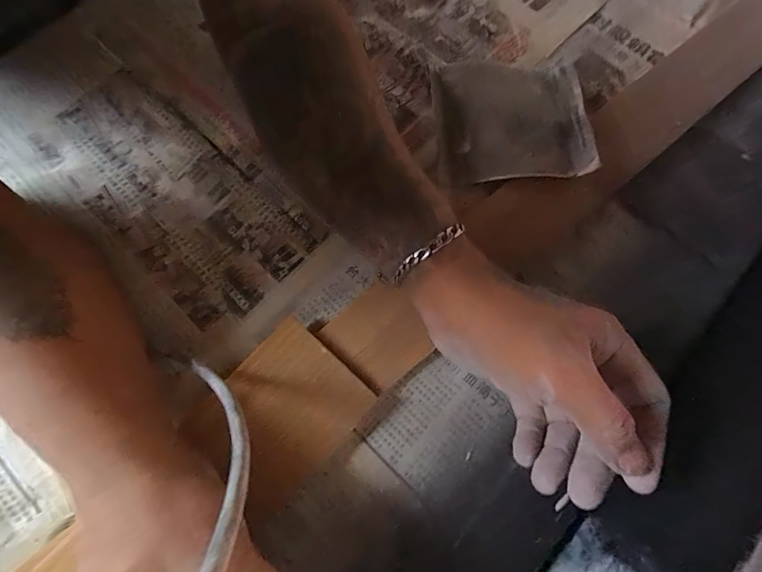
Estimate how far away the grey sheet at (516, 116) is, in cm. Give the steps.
Endpoints: (435, 125), (591, 126)
Actual size: about 12.8 cm
Apparent size = sqrt((591 - 435)^2 + (126 - 125)^2) = 156 px
Focal length: about 370 px
Distance from the camera = focal length * actual size / apparent size = 370 * 12.8 / 156 = 30.4 cm
